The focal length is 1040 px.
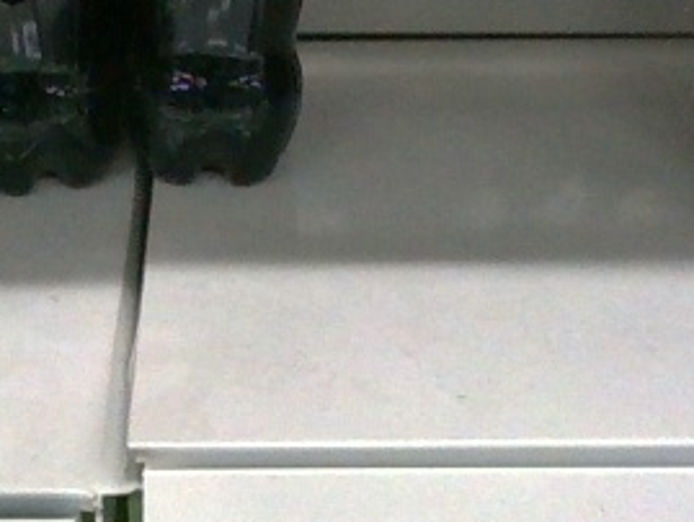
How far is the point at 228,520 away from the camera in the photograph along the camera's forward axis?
298 mm

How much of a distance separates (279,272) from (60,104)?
124 mm

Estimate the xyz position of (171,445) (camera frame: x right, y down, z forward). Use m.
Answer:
(-0.052, 0.054, 0.299)

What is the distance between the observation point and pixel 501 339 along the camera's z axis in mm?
364

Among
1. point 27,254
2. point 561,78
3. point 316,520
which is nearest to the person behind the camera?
point 316,520

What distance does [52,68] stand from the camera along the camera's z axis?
0.418m

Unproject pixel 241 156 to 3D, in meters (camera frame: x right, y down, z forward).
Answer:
(-0.046, -0.045, 0.443)

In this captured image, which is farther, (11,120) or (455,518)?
(11,120)

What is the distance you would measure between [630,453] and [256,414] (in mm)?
112

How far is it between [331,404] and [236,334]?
0.049m

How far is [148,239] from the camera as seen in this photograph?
42.5 cm

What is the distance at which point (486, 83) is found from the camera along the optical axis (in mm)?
561

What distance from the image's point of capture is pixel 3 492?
296mm

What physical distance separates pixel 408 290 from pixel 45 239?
0.499 ft

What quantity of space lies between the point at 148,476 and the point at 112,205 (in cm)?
17.9

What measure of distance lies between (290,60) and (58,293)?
142 millimetres

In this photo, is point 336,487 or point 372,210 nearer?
point 336,487

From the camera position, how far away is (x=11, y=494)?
29.6 centimetres

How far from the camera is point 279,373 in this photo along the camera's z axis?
0.336 metres

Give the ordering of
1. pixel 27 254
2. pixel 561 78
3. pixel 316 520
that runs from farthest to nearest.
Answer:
1. pixel 561 78
2. pixel 27 254
3. pixel 316 520

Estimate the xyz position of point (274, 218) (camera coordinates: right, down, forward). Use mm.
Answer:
(-31, -17, 429)

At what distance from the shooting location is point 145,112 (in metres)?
0.436
